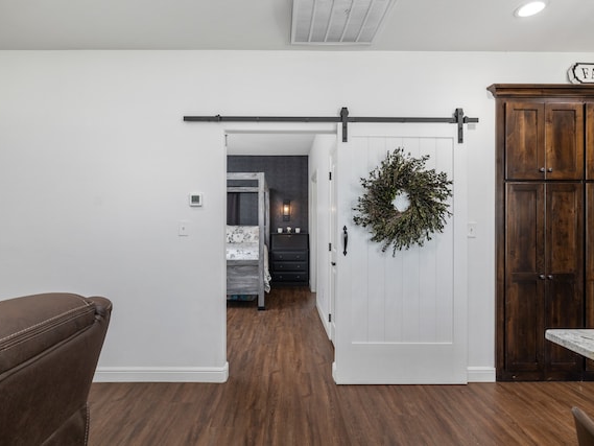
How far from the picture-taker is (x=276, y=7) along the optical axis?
2.19 m

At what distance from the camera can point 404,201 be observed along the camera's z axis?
102 inches

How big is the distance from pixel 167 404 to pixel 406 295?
6.26 feet

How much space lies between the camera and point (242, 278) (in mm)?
4888

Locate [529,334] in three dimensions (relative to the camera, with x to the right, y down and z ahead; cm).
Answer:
(183, 88, 273)

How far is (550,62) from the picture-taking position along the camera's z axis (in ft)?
9.19

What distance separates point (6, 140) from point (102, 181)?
2.73 feet

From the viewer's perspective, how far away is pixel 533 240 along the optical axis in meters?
2.73

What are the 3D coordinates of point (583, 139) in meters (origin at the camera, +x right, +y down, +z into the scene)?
(2.24, -0.66, 2.74)

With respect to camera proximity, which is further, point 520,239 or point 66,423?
point 520,239

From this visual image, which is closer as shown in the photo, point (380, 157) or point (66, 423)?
point (66, 423)

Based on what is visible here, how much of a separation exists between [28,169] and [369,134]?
2704 millimetres

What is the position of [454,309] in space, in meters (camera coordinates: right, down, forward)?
(1.22, 0.67, 2.67)

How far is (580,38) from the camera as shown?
260 cm

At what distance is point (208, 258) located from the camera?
2.67 m

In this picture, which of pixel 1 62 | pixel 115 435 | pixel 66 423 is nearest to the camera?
pixel 66 423

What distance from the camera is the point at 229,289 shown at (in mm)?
4881

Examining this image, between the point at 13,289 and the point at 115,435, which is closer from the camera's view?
the point at 115,435

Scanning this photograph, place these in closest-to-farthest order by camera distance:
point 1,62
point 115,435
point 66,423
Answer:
point 66,423, point 115,435, point 1,62

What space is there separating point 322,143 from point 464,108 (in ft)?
6.54

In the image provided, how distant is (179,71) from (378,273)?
2.24 metres

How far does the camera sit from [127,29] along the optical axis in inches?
94.0

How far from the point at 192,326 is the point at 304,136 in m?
3.60
